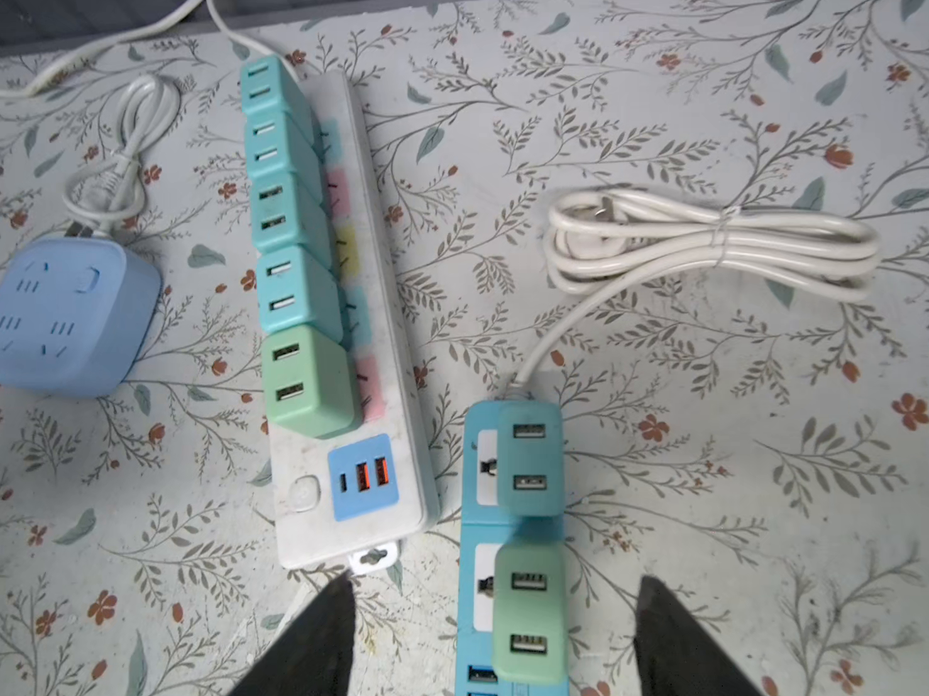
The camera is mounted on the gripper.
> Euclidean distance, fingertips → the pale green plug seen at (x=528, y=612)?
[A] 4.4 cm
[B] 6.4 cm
B
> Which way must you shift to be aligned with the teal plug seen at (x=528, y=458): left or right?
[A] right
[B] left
A
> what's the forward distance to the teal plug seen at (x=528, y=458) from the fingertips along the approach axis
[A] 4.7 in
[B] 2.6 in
B
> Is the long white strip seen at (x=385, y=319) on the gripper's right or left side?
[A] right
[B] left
B
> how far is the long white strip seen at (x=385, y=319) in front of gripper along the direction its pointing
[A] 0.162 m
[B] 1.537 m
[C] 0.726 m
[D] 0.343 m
A
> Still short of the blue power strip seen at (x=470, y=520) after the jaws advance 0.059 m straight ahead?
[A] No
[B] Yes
B
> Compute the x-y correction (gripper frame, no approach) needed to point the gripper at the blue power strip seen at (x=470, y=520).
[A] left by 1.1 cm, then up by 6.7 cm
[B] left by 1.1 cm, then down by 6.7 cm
B
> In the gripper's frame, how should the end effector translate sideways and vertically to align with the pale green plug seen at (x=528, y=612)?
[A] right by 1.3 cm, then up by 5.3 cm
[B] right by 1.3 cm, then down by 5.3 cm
B
